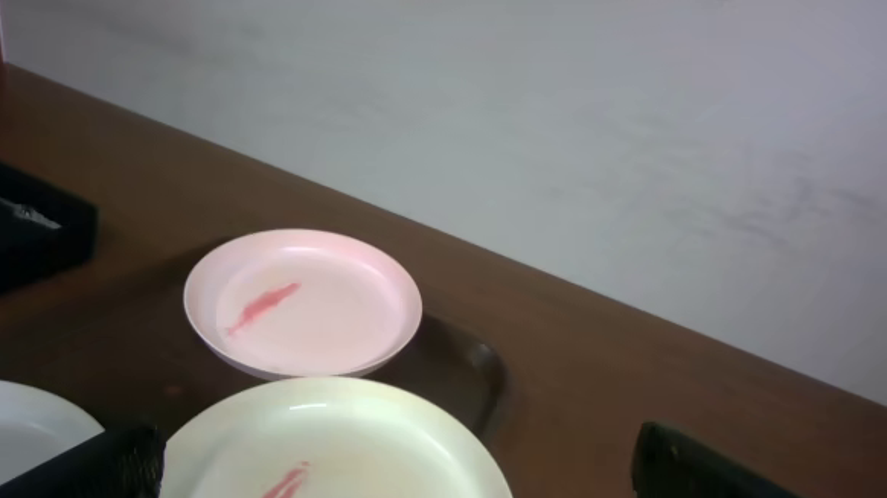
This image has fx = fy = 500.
With respect to the gripper, is the brown tray at (113, 351) located on the left or on the right?
1. right 2. left
2
Left of the end effector or right of it, where's the smeared plate at (302, 302)?
1. right 2. left
2
Given the gripper's current pointing direction, how far ahead of the fingertips is the smeared plate at (302, 302)?
1. 0.439 m 2. 0.303 m
2
Give me the range from the camera to the brown tray at (113, 351).
1. 1.204 m 2. 0.635 m 3. 2.285 m 4. 0.334 m
4
